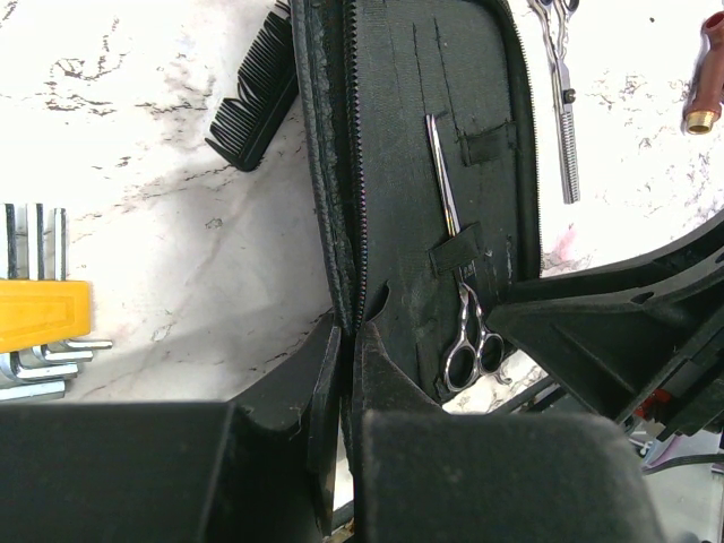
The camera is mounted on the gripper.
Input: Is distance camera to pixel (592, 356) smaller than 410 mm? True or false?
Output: true
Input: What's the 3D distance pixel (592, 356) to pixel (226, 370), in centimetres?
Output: roughly 17.0 cm
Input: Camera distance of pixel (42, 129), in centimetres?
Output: roughly 12.9 cm
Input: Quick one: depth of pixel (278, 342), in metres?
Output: roughly 0.187 m
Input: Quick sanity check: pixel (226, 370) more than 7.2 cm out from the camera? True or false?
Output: true
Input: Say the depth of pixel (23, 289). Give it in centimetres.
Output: roughly 12.6 cm
